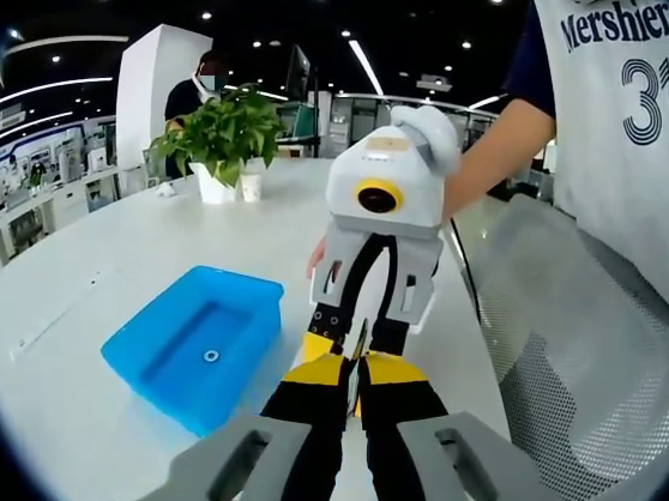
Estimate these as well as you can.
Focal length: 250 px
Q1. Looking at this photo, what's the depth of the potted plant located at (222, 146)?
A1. It's 21.9 inches away.

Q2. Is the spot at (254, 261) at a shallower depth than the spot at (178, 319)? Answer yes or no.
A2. No.

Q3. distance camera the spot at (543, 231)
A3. 9.7 inches, roughly.

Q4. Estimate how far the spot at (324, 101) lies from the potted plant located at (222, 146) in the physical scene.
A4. Just about 210.0 inches.

